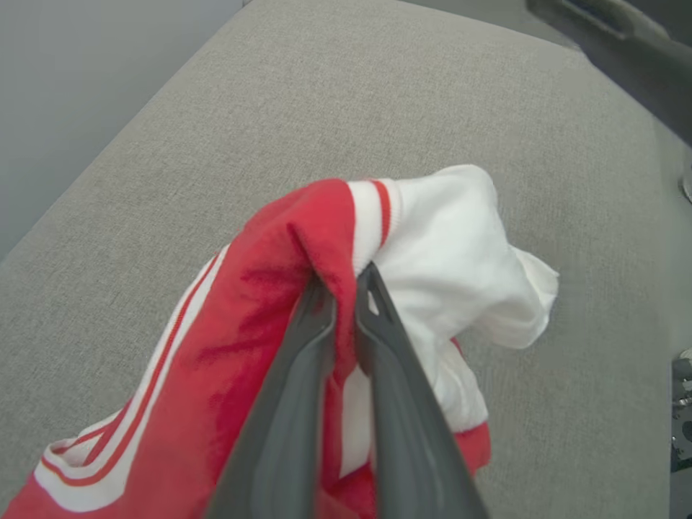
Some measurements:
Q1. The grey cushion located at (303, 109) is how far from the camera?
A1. 32.1 centimeters

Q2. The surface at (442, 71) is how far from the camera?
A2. 36.0 centimeters

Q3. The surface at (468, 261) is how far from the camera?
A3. 11.2 centimeters

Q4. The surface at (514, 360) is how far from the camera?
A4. 23.0 centimeters

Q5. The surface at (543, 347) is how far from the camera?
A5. 23.8 centimeters

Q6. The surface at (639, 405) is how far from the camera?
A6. 23.5 centimeters

